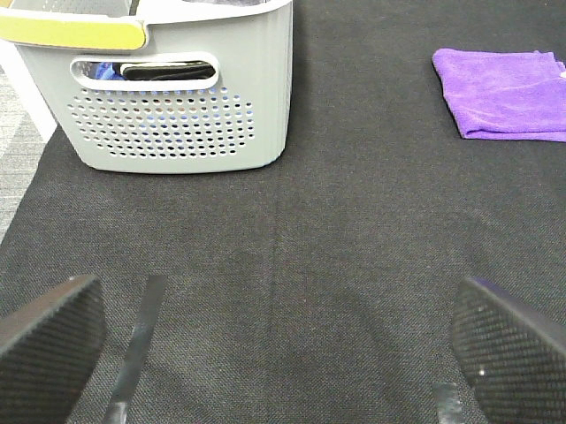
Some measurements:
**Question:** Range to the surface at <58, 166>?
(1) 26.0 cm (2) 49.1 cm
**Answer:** (2)

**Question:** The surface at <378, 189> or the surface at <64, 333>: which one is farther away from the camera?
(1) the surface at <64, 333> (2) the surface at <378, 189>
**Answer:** (2)

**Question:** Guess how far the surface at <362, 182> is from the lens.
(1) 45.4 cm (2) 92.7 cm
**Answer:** (1)

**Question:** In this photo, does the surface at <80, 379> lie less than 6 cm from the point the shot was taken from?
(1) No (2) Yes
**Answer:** (1)

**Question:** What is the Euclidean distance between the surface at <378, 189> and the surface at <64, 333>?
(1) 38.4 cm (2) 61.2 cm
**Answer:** (1)

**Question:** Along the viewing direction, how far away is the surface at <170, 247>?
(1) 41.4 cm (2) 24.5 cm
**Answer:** (1)

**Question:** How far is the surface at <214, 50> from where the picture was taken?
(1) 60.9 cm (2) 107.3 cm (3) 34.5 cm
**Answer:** (3)

